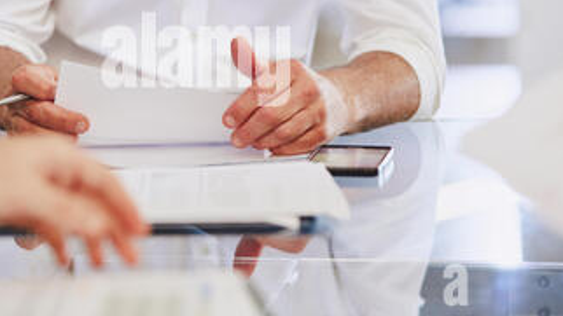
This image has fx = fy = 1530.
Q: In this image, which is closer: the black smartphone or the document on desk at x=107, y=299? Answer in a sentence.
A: That's the document on desk.
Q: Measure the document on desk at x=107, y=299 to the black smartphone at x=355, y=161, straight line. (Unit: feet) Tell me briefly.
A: Close to 1.3 feet.
